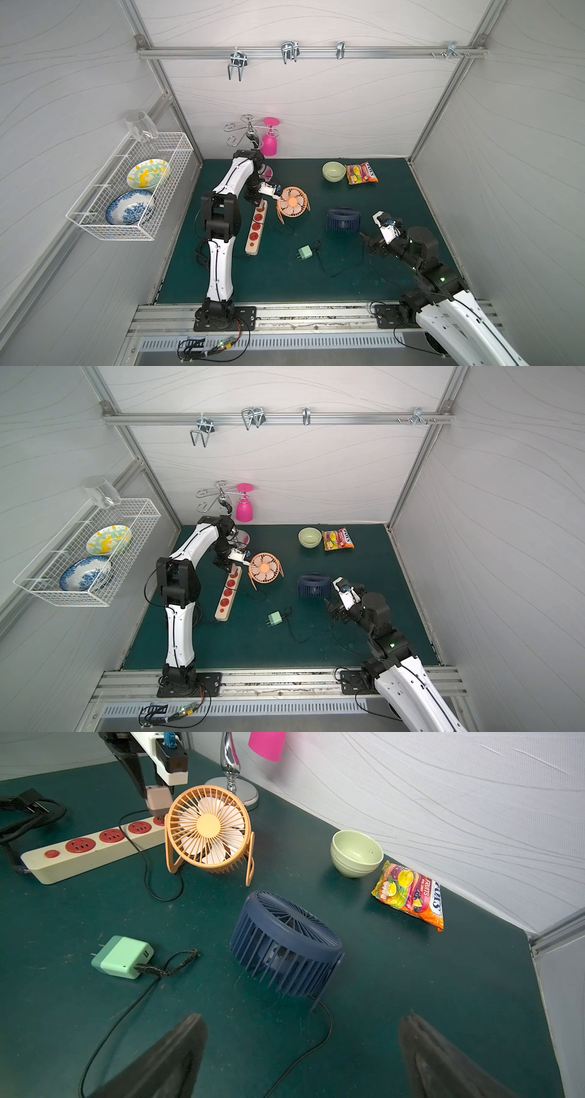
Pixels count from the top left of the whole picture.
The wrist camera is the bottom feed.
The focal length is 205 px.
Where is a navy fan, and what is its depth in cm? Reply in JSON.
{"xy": [284, 941], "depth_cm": 20.6}
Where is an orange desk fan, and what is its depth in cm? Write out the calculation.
Position in the image: (208, 827)
Edges: (205, 870), (219, 788)
Size in the image = sqrt((219 - 205)^2 + (870 - 788)^2) = 83 px
Real size ≈ 13.5 cm
Depth = focal length * real size / size in the image = 205 * 13.5 / 83 = 33.3 cm
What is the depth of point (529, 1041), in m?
0.332
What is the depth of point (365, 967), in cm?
35.0
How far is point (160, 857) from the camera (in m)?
0.406
